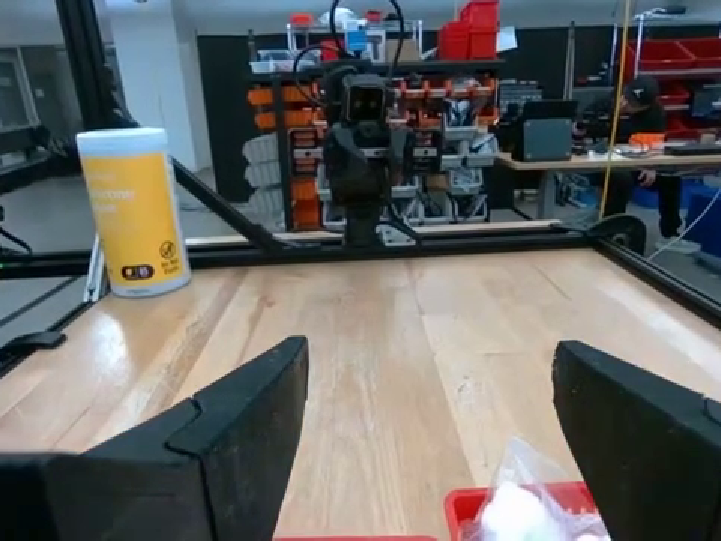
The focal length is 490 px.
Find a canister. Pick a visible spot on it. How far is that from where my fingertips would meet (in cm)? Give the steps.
Where the fingertips would meet: pixel (426, 355), depth ≈ 10.9 cm
Canister: pixel (129, 209), depth ≈ 53.5 cm
Forward = object depth - fingertip depth = 53.5 - 10.9 = 42.6 cm
Right of the fingertips ≈ -28.7 cm
Down from the fingertips ≈ -8.8 cm
Total distance = √(forward² + right² + down²) = √(42.6² + (-28.7)² + (-8.8)²) = 52.1 cm
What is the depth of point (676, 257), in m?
2.926
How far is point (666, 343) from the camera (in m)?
0.441
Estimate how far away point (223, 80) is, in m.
3.350
